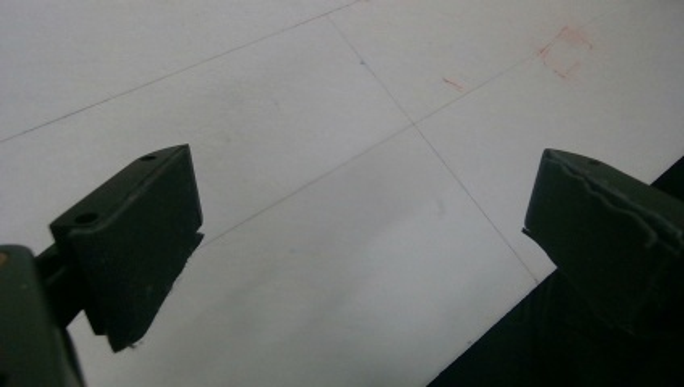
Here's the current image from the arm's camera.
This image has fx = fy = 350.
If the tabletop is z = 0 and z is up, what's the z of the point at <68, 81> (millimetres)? Its height is 0 mm.
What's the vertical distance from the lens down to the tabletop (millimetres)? It's 166 mm up.
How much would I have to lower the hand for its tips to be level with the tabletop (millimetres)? The drop is 69 mm.
